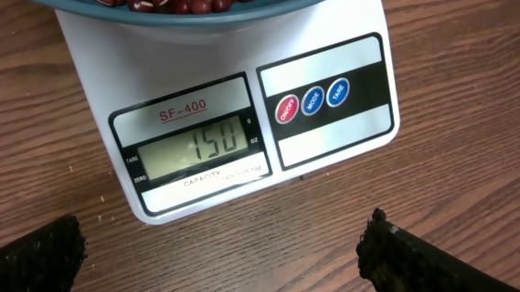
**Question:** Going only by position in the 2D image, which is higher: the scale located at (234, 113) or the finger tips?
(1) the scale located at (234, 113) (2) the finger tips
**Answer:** (1)

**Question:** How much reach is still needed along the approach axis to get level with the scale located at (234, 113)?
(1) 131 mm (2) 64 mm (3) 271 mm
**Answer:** (2)

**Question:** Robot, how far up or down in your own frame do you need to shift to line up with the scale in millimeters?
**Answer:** up: 14 mm

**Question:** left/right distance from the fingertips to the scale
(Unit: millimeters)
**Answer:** right: 3 mm

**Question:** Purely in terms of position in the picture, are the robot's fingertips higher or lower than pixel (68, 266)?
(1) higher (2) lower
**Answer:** (1)

